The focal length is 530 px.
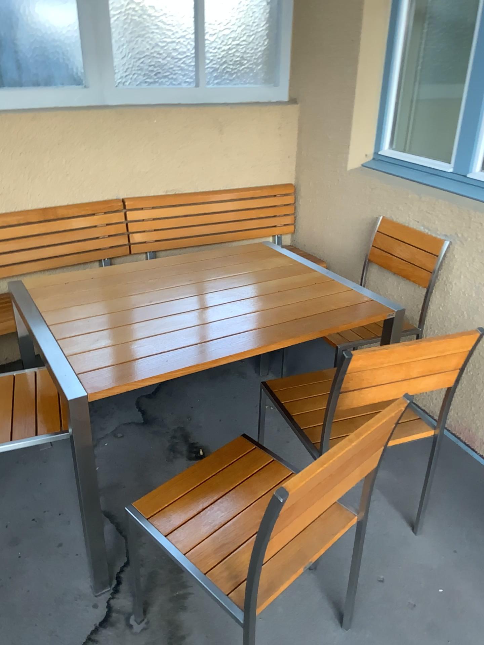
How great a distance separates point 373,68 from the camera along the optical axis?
2668 millimetres

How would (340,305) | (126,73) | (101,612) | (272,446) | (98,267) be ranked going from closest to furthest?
(101,612)
(340,305)
(98,267)
(272,446)
(126,73)

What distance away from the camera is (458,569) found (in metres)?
1.78

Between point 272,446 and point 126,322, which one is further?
point 272,446

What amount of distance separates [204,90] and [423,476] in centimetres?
233

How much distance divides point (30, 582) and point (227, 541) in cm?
81

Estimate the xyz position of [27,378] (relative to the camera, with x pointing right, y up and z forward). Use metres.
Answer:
(-0.77, -0.22, 1.91)

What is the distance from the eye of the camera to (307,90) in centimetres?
303

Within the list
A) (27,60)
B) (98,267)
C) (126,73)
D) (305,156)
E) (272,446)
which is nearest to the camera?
(98,267)

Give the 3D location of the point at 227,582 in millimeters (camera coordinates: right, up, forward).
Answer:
(-32, -604, 1208)

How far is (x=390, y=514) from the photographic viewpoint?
200cm

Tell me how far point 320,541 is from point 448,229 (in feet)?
4.92

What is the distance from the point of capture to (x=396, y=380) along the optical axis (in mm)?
1505

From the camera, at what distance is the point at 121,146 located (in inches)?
112

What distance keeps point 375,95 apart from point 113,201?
1483 mm

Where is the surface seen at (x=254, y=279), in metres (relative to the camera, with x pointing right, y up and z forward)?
(0.05, 0.14, 2.12)

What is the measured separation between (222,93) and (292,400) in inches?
78.6

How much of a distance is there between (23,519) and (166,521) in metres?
0.86

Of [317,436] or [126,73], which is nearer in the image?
[317,436]

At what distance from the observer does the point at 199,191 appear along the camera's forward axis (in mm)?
3131

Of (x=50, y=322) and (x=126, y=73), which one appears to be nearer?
(x=50, y=322)

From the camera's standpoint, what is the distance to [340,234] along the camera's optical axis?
301 cm

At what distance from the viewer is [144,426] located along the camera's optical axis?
2.44 m
